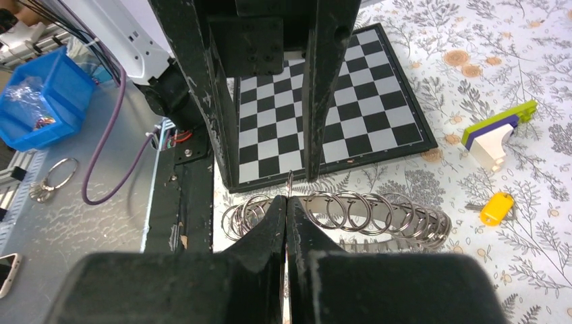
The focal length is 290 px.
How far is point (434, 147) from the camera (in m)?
0.41
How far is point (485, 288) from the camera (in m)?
0.03
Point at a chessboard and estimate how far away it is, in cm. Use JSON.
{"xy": [378, 131], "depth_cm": 44.4}
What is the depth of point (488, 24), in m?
0.52
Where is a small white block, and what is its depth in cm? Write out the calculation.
Location: (487, 151)
Edge pixels: (483, 167), (494, 130)
Apparent size = √((494 - 483)² + (167 - 130)²) = 39 px
Real size ≈ 5.1 cm
Distance = focal length × real size / apparent size = 290 × 5.1 / 39 = 37.9 cm
